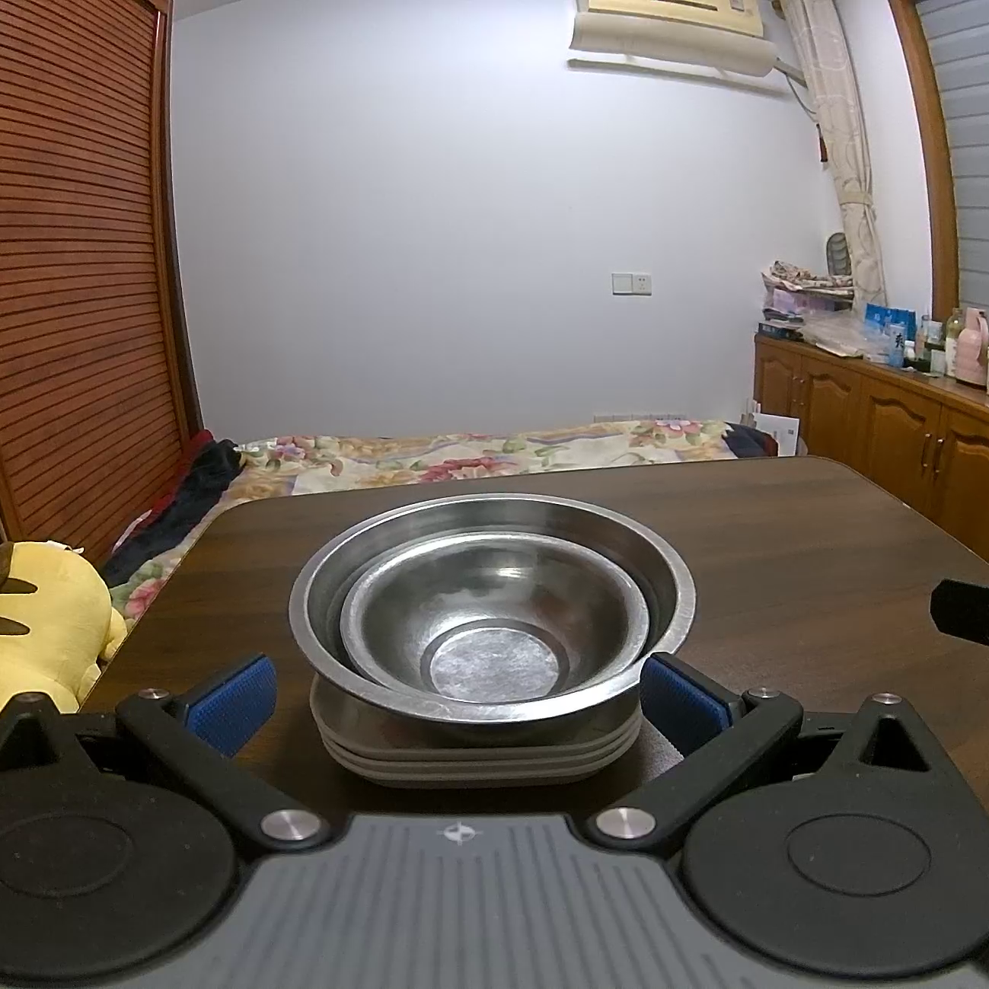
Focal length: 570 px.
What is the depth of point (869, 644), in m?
0.278
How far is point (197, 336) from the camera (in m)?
2.134
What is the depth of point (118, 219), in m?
0.936
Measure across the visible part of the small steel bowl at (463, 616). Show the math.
Actual span: about 13.8 cm
Edge pixels: (340, 617), (648, 617)
Span in the image = 648 - 340 = 308 px
